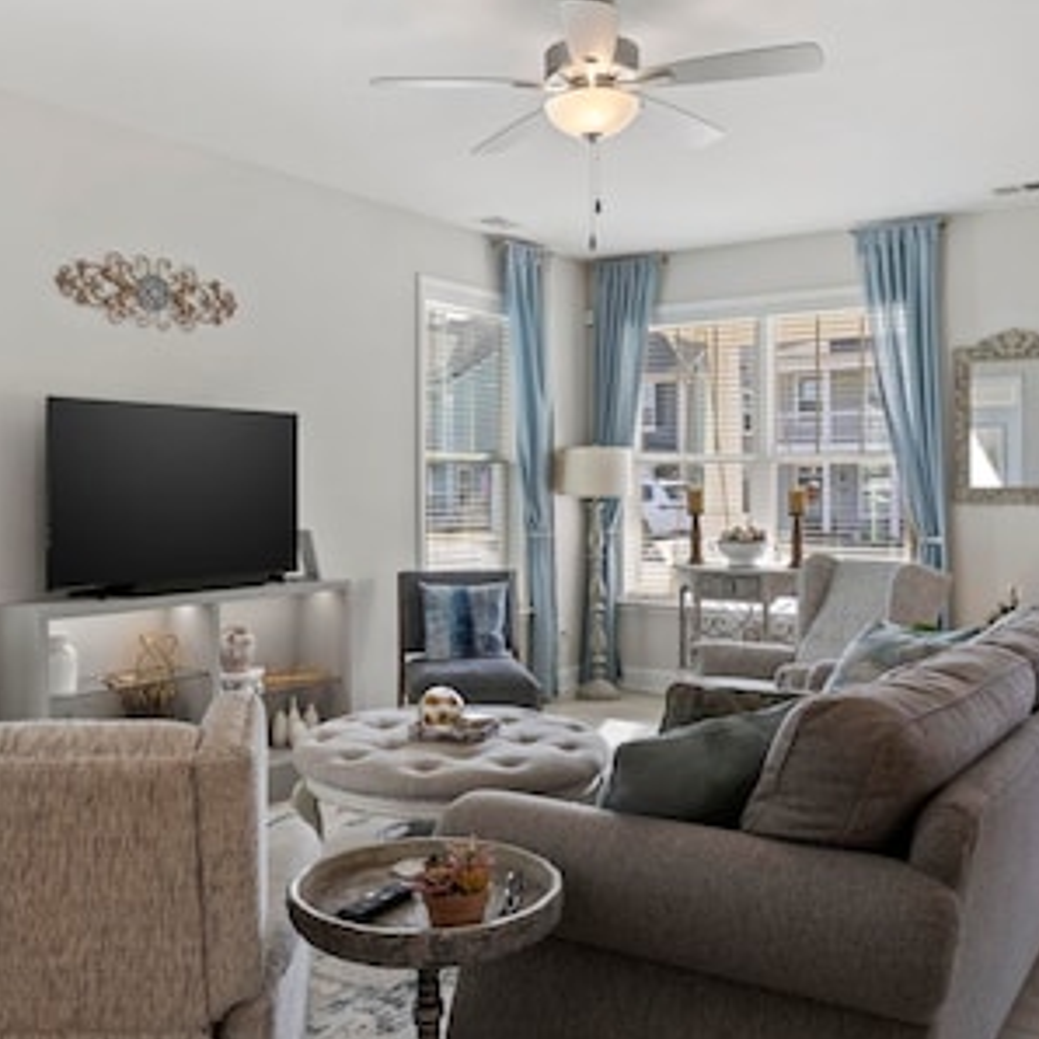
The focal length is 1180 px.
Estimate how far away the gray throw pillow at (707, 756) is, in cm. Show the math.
Endpoints: (600, 804), (791, 700)
Real span ≈ 40.3 cm
Apparent span = sqrt((791 - 600)^2 + (804 - 700)^2) = 217 px
Distance = focal length * real span / apparent span = 1180 * 40.3 / 217 = 219.1 cm
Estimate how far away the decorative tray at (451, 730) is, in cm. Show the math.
Endpoints: (413, 730), (499, 730)
Real span ≈ 26.2 cm
Apparent span = 499 - 413 = 86 px
Distance = focal length * real span / apparent span = 1180 * 26.2 / 86 = 359.5 cm
